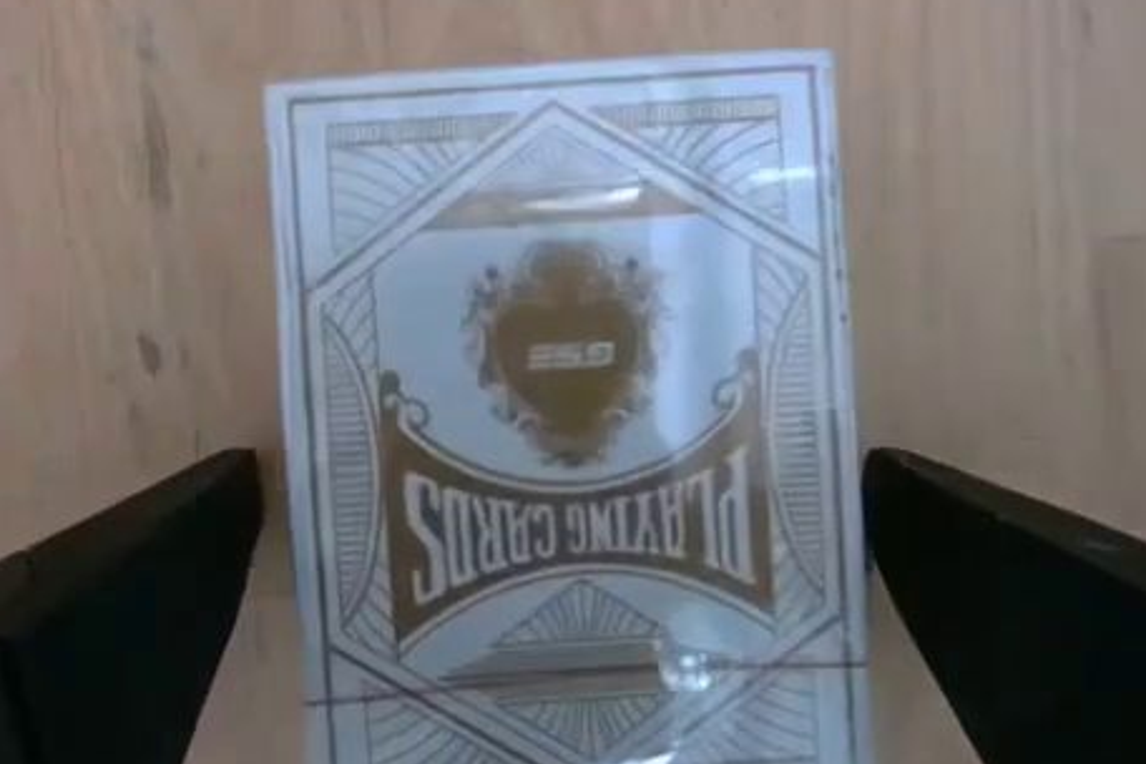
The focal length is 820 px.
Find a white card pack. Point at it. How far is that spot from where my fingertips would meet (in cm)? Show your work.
Where the fingertips would meet: pixel (561, 482), depth ≈ 10.9 cm
White card pack: pixel (564, 260), depth ≈ 11.6 cm
Forward = object depth - fingertip depth = 11.6 - 10.9 = 0.7 cm
Right of the fingertips ≈ 0.1 cm
Down from the fingertips ≈ -3.0 cm
Total distance = √(forward² + right² + down²) = √(0.7² + 0.1² + (-3.0)²) = 3.1 cm
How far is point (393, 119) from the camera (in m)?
0.116
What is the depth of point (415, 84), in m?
0.116
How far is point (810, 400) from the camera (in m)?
0.116
